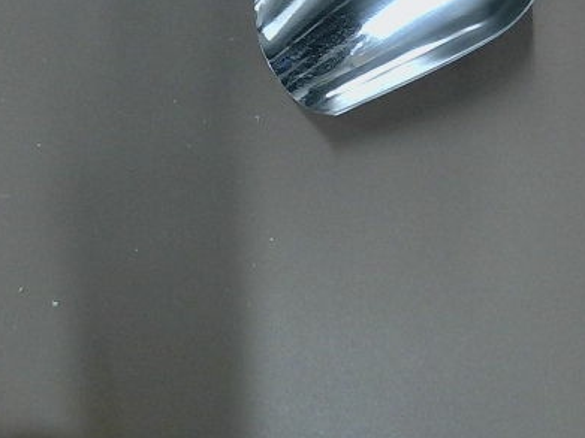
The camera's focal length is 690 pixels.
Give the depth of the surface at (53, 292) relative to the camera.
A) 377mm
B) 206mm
A
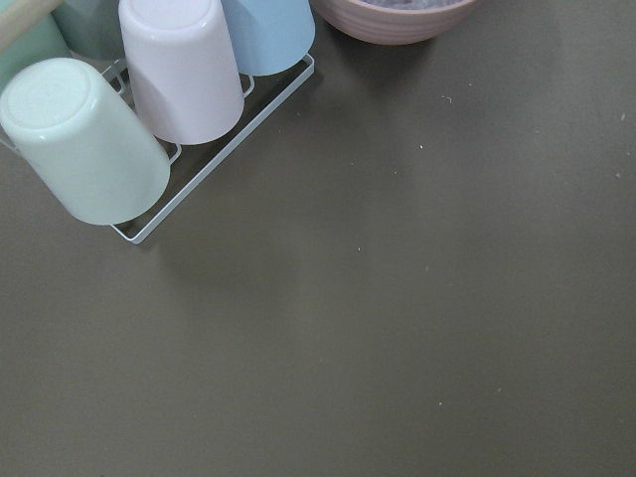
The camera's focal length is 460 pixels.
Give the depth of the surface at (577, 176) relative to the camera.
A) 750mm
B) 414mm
B
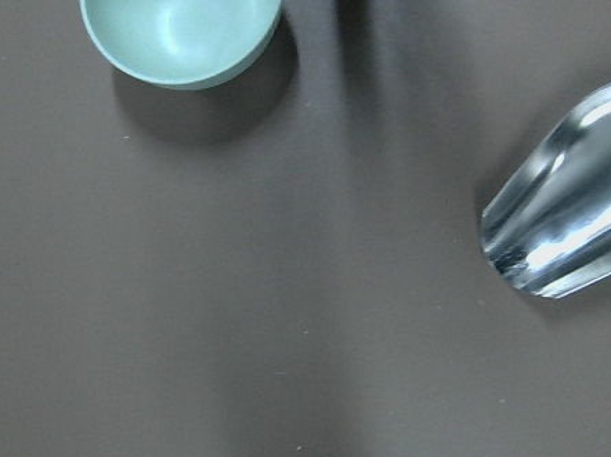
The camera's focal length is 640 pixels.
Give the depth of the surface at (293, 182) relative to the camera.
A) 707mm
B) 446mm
B
